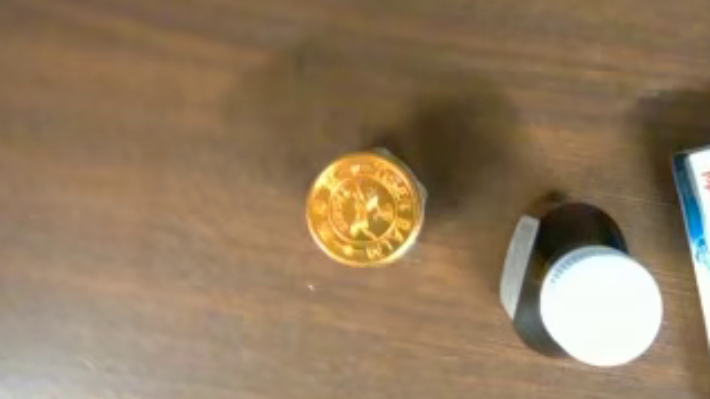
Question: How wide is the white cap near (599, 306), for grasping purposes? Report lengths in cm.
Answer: 3.3

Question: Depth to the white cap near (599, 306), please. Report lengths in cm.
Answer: 19.0

